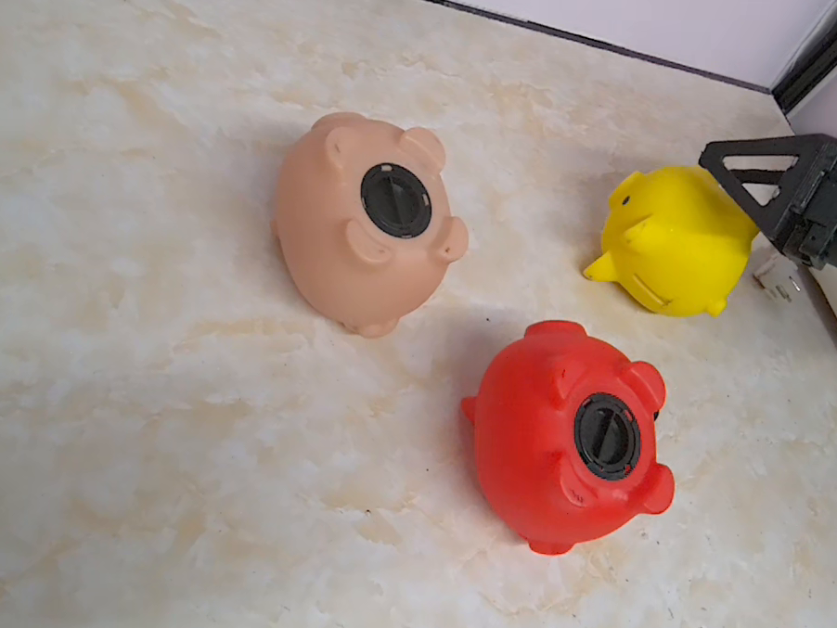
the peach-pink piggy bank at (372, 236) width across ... 0.101 m
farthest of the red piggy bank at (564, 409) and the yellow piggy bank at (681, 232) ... the yellow piggy bank
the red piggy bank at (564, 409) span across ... 0.114 m
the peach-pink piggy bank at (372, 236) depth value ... 0.330 m
